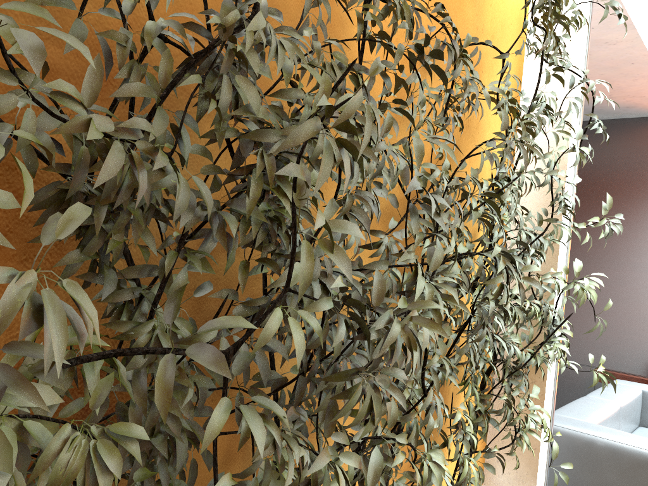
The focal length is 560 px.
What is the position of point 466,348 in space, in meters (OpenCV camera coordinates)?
(0.36, 0.27, 1.41)

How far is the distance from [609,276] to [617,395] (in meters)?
1.82

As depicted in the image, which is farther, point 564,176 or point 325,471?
point 564,176

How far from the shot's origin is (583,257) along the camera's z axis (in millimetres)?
5490

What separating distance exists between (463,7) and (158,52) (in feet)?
4.83

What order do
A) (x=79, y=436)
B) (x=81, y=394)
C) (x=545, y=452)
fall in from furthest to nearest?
1. (x=545, y=452)
2. (x=81, y=394)
3. (x=79, y=436)

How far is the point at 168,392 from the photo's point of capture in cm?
66

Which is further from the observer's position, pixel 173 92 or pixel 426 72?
pixel 426 72

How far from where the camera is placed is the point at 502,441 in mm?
2665

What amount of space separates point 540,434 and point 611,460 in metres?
0.52

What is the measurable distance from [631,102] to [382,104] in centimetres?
432

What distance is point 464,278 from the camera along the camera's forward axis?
139 centimetres

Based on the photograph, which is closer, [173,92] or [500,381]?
[173,92]

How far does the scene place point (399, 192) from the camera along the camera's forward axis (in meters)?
1.95

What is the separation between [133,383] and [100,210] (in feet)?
0.98

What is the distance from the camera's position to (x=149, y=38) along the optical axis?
888 millimetres

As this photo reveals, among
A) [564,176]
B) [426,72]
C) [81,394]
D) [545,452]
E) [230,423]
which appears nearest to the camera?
[81,394]

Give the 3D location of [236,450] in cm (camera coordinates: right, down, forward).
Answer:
(-22, 53, 144)

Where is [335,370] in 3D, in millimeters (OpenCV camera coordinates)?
(22, 254, 1117)

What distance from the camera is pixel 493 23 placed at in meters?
2.44

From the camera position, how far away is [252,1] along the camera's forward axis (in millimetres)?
956

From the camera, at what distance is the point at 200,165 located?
4.21 ft

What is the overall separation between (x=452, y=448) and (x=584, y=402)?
1.54 metres
